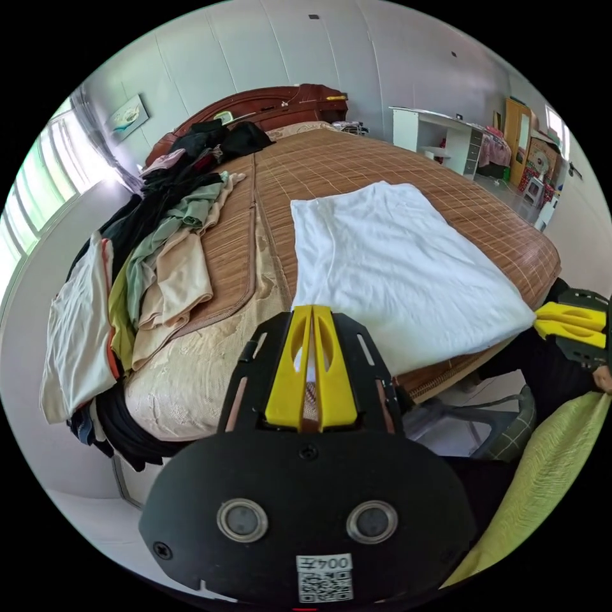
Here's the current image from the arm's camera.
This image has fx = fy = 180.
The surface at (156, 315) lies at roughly 30.3 cm from the camera.
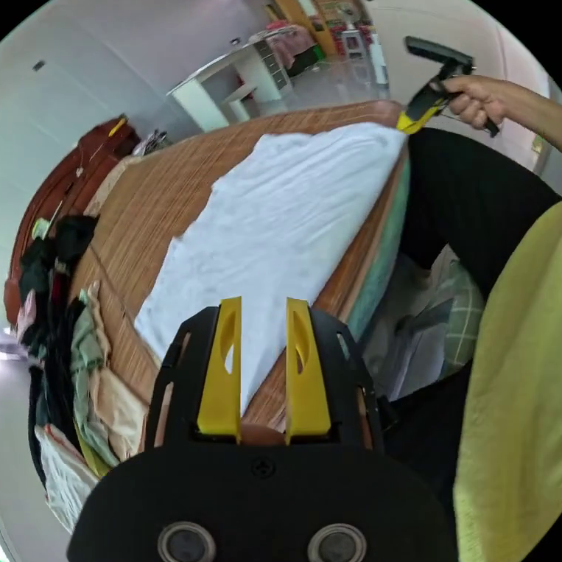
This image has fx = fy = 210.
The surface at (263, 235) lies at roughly 39.4 cm from the camera.
